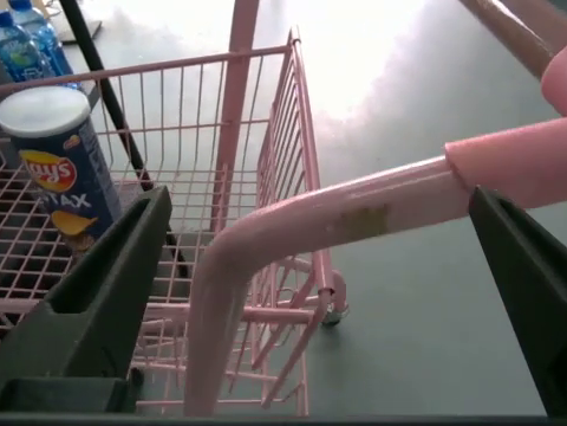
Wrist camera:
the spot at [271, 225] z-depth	5.7 in
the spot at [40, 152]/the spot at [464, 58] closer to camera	The spot at [40, 152]
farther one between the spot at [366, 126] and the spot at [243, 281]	The spot at [366, 126]
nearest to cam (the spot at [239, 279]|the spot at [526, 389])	The spot at [239, 279]
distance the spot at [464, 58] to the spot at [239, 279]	88.8 in
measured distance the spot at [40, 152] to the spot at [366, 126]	59.5 in
